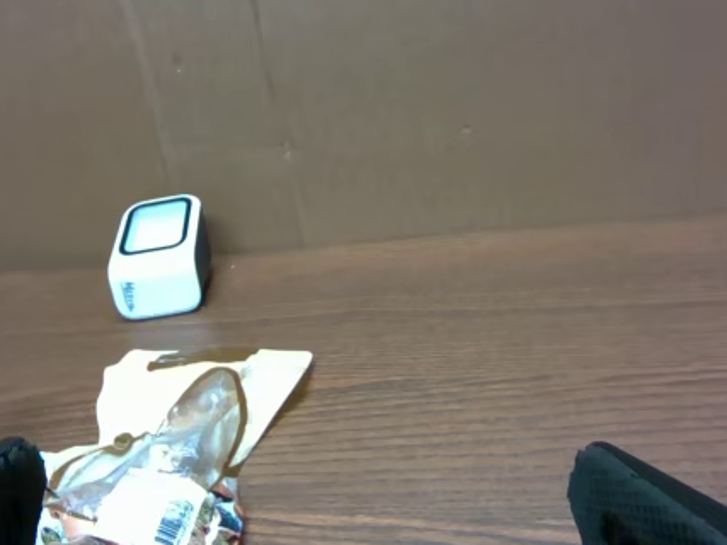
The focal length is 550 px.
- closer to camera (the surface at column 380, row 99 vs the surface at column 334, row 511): The surface at column 334, row 511
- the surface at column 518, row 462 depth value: 33.2 cm
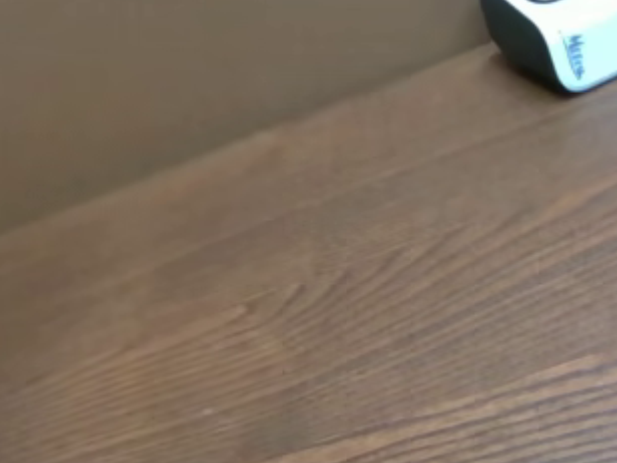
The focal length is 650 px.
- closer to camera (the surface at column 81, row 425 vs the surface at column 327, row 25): The surface at column 81, row 425
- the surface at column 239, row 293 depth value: 42.5 cm
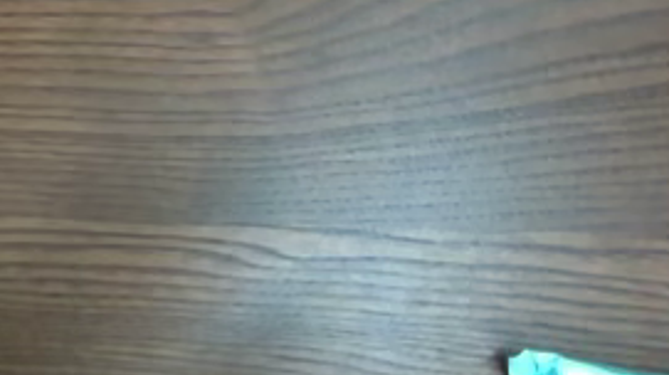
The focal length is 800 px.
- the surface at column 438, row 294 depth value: 36.1 cm
